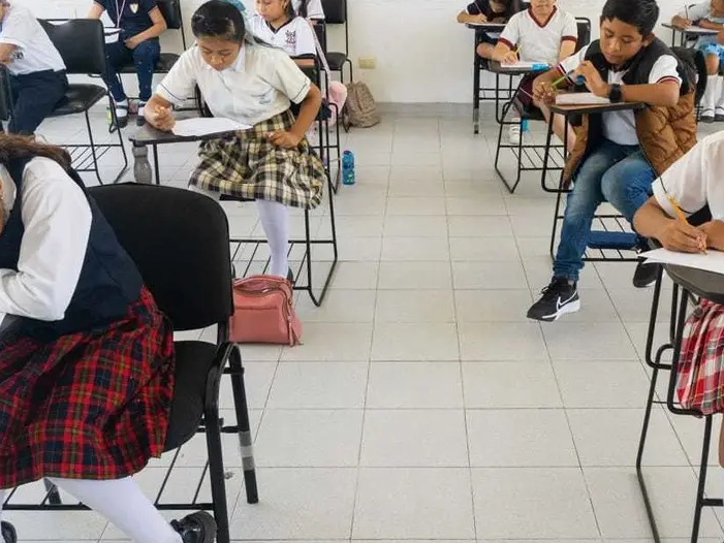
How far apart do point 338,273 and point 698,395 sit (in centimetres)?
216

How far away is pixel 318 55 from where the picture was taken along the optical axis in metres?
4.27

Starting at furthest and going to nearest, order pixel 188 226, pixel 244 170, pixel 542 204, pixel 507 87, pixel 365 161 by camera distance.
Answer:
pixel 507 87 → pixel 365 161 → pixel 542 204 → pixel 244 170 → pixel 188 226

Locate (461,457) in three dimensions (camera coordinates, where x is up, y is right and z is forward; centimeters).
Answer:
(-52, 28, 235)

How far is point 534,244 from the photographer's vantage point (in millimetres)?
3936

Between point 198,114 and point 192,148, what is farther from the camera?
point 192,148

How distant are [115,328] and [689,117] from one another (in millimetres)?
2209

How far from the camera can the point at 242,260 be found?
3.80 m

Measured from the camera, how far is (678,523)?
203 cm

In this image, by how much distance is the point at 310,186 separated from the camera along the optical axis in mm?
3174

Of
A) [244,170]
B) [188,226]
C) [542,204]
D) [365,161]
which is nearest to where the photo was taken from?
[188,226]

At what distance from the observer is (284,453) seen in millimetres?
2396

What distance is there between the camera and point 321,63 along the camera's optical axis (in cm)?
422

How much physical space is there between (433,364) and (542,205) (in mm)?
1877

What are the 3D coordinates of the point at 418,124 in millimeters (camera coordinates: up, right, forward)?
(1109, 437, 6452)

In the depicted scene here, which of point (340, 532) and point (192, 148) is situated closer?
point (340, 532)

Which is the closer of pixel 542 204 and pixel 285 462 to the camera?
pixel 285 462

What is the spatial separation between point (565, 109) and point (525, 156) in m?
2.50

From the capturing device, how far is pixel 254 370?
9.40 feet

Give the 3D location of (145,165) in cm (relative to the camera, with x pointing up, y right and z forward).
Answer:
(40, -81, 329)

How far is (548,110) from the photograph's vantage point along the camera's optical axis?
342 centimetres

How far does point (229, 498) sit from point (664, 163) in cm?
190

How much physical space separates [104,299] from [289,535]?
75 centimetres
